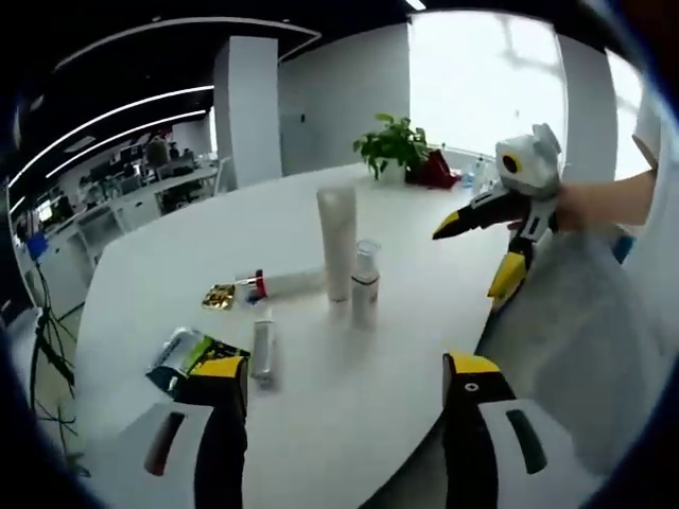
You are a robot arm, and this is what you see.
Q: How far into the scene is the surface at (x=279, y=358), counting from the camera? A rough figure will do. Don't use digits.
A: Twenty-six centimetres
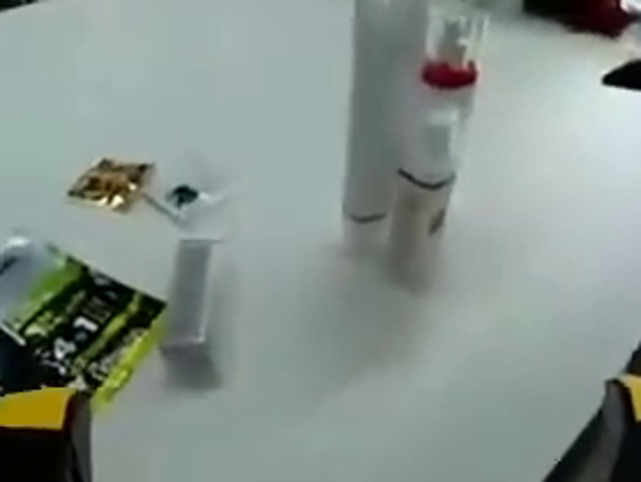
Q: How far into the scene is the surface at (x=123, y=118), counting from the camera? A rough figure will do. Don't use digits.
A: Forty-eight centimetres
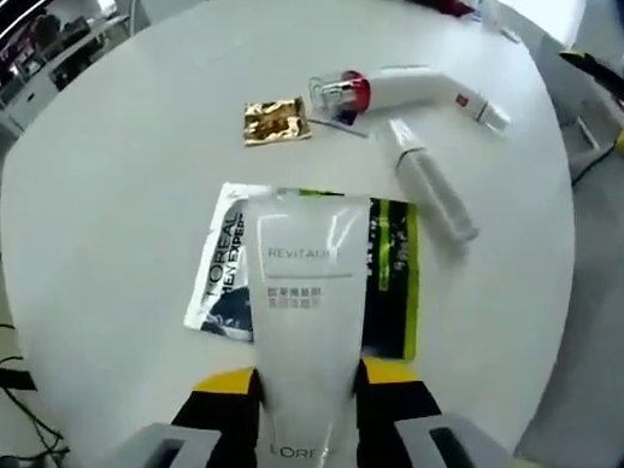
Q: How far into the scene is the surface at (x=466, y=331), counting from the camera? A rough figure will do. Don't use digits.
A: Sixteen centimetres
